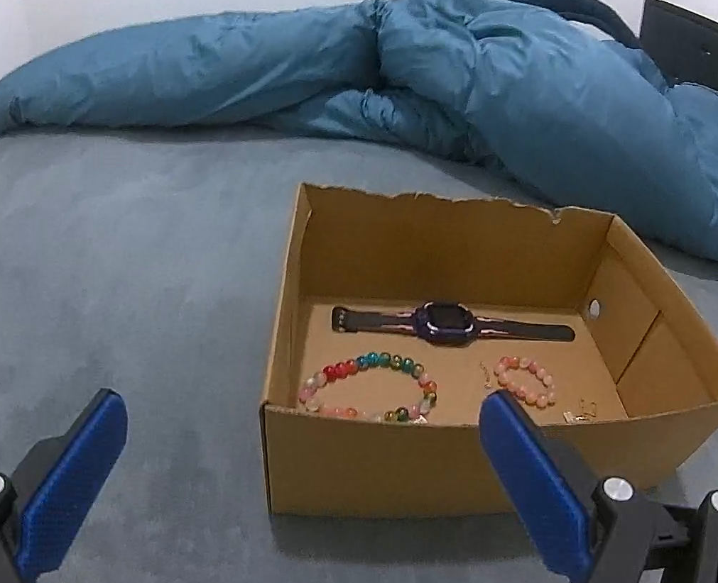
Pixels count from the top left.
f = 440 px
(1) Which sits closer to the camera, the surface at (307, 313) or the surface at (491, 143), in this frame?
Solution: surface at (307, 313)
(2) Camera-to-surface at (402, 374) range (inches)? Digits only.
Solution: 13.0
(3) Ranking the surface at (532, 328) and the surface at (466, 562) by distance from the camera, which comes out farther?
Solution: surface at (532, 328)
